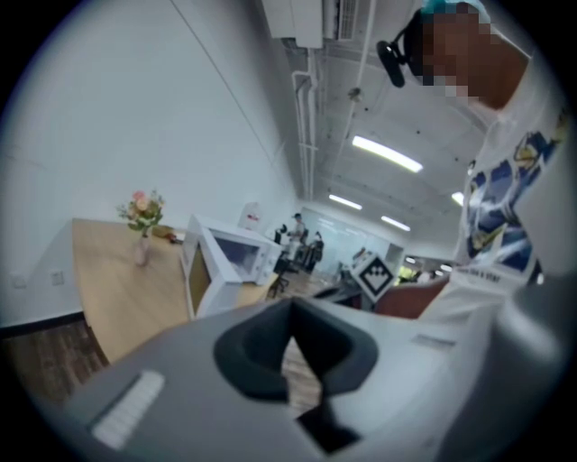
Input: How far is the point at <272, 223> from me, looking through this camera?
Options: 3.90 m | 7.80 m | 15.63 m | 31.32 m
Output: 3.90 m
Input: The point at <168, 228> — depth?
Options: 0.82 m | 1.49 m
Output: 0.82 m
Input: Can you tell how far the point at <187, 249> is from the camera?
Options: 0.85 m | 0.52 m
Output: 0.52 m
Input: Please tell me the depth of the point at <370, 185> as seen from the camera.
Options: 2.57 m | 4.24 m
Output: 4.24 m
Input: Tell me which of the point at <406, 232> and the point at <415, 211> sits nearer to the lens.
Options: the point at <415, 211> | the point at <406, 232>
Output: the point at <415, 211>
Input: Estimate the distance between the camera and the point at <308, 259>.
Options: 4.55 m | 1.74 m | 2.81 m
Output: 4.55 m
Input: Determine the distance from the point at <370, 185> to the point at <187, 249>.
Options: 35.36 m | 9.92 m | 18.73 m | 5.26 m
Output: 5.26 m
